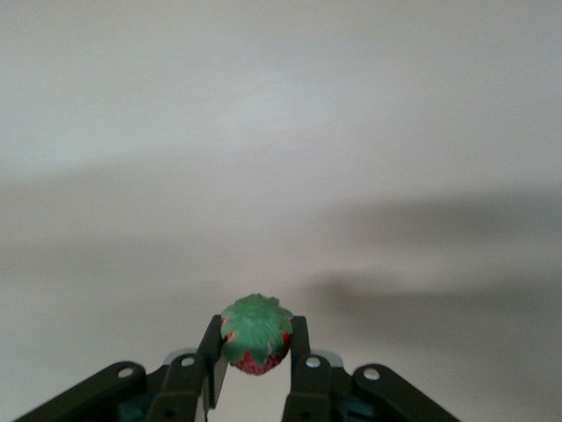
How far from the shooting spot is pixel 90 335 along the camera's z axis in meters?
0.287

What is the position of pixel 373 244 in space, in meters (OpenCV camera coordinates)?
(0.058, 0.021, 0.220)

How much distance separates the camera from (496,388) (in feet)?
0.701

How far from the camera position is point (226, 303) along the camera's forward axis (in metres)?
0.251

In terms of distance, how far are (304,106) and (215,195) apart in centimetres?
8.6

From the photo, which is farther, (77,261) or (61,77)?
(77,261)

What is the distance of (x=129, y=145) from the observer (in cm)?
25.2

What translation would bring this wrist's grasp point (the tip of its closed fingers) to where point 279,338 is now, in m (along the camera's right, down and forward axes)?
(0.009, -0.010, -0.031)

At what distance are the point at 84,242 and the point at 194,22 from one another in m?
0.189

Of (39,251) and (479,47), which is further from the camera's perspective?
(39,251)

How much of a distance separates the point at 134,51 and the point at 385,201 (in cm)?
20.4

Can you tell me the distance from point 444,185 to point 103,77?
25.0 cm

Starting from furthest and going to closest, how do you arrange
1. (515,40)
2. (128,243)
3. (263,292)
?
(128,243), (263,292), (515,40)

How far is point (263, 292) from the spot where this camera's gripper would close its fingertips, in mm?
79

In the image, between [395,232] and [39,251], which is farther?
[39,251]

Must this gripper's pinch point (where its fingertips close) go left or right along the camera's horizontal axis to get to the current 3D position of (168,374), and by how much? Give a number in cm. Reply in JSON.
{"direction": "left", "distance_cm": 2.7}

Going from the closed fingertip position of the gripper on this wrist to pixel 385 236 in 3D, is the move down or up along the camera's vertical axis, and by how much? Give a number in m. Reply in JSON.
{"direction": "up", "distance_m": 0.045}

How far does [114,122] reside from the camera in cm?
25.3

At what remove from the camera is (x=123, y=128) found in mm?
252

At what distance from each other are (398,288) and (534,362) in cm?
9.1

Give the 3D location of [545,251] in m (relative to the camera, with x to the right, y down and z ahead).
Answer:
(0.153, 0.023, 0.197)

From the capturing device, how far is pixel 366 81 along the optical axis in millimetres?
207

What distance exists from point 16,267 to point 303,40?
30.5cm

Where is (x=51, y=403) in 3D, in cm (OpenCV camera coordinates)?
(-6.7, 5.5, 9.7)

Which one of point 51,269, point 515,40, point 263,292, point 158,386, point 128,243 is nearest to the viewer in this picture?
point 158,386

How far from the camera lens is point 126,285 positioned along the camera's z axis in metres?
0.271

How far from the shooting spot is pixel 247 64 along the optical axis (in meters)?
0.223
